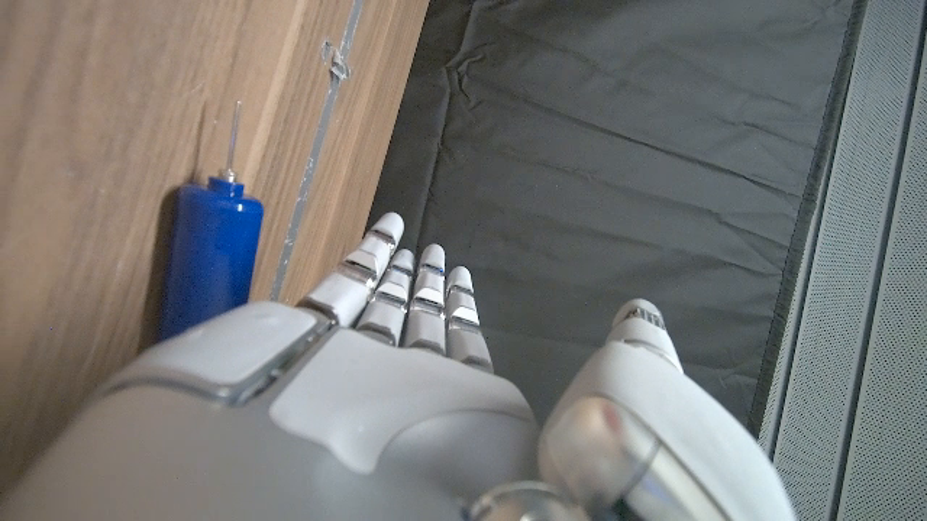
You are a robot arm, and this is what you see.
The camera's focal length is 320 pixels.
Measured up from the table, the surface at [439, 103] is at 6.3 centimetres.
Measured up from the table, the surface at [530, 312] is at 31.6 centimetres.
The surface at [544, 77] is 23.0 centimetres above the table.
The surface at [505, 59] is 15.2 centimetres above the table.
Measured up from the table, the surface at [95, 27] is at 0.0 centimetres.
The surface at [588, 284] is 41.0 centimetres above the table.
